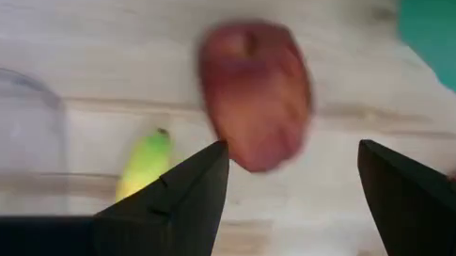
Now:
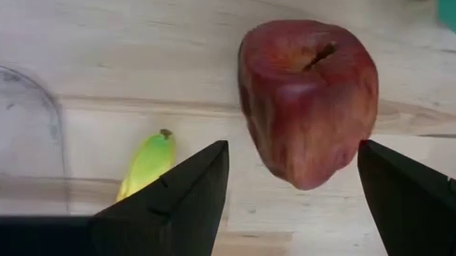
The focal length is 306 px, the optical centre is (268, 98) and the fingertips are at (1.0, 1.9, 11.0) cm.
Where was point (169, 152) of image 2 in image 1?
[165, 149]
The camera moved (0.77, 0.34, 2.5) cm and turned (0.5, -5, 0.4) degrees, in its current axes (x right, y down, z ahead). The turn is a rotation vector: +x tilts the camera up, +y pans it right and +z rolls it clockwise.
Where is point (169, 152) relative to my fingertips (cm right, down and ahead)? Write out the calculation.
Match in image 1: (165, 149)
Lens distortion: small
With the camera's turn undone = (165, 149) rotated by (-0.5, 5, -0.4) degrees = (194, 151)
Parallax in x = 194 - 169 = 25 px
Pixels from centre = 194 - 268 = -74 px
Depth = (focal length × move right - pixels from centre × move ahead) / parallax = (306 × 0.77 - (-74) × 2.5) / 25 = (235.62 - (-185)) / 25 = 420.62 / 25 = 16.8 cm
Right of the camera = (x - centre x) × depth / focal length = (169 - 268) × 16.8 / 306 = -5.4 cm
Down from the camera = (y - centre y) × depth / focal length = (152 - 98) × 16.8 / 306 = 3.0 cm
From the fingertips = (right, down, depth) - fingertips = (-5.4, 3.0, 16.8) - (1.0, 1.9, 11.0) = (-6.4, 1.1, 5.8) cm
If I closed now, would that point be between the fingertips? no
